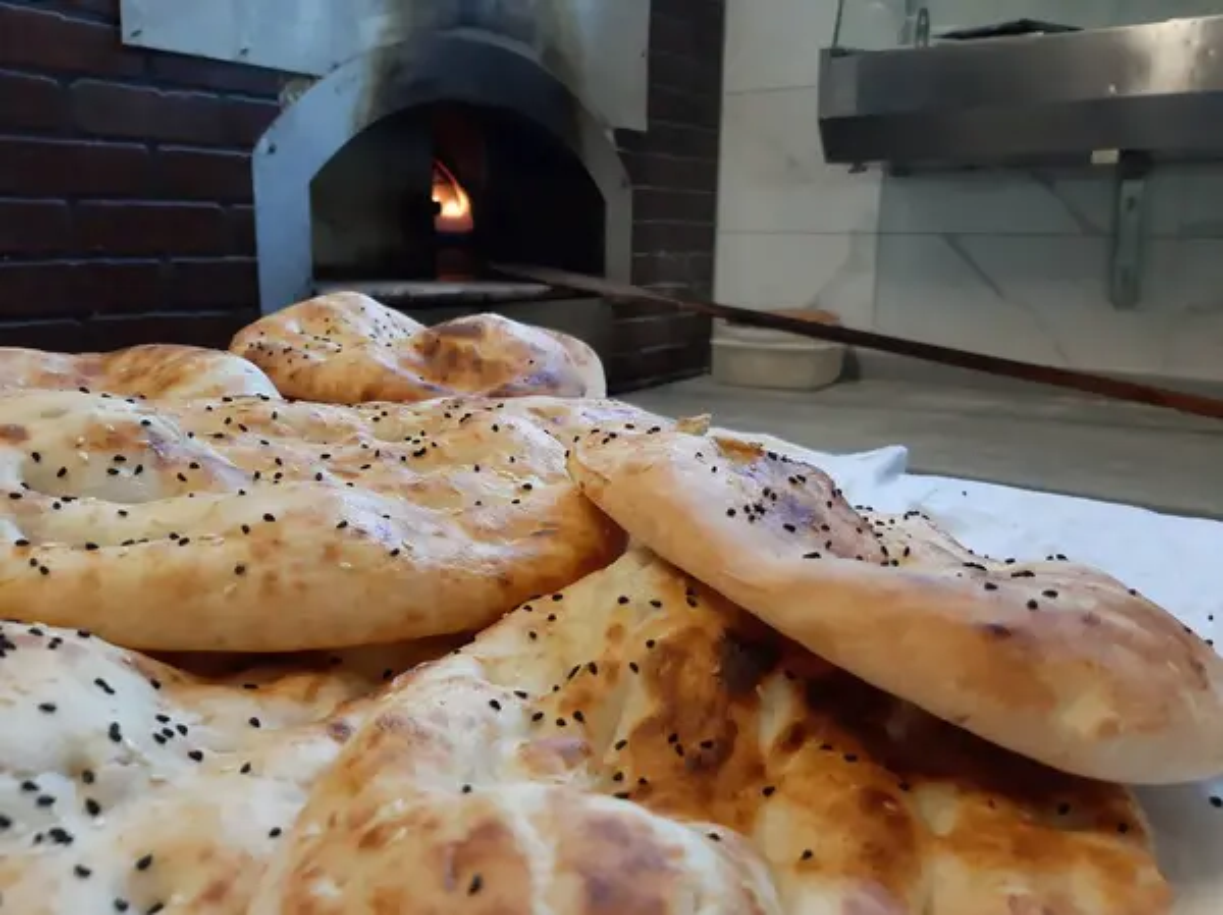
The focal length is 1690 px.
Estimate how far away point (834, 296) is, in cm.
383.8
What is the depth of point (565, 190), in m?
3.501
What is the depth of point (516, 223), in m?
3.572
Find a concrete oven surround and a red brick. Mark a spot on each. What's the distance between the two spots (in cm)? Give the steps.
Concrete oven surround: at (400, 92), depth: about 284.0 cm
Red brick: at (168, 115), depth: about 254.2 cm
Offset in the image plane: about 32.6 cm
Depth offset = 284.0 - 254.2 = 29.8 cm
Straight-line distance = sqrt(offset in the image plane^2 + depth offset^2) = sqrt(32.6^2 + 29.8^2) = 44.2 cm
